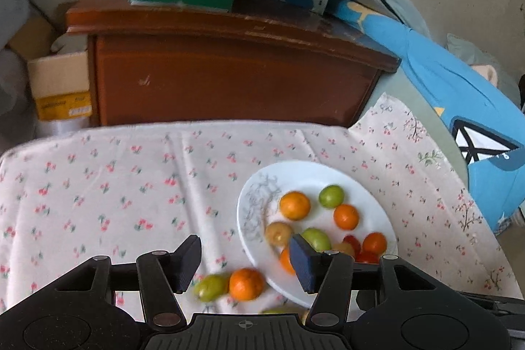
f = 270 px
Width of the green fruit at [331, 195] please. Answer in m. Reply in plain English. In reality, the green fruit at [331, 195] is 0.032 metres wide.
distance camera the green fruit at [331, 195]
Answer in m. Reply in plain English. The camera is separated from the green fruit at [331, 195] by 0.311 metres.
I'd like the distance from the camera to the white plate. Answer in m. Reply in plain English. The picture puts the white plate at a depth of 0.309 metres.
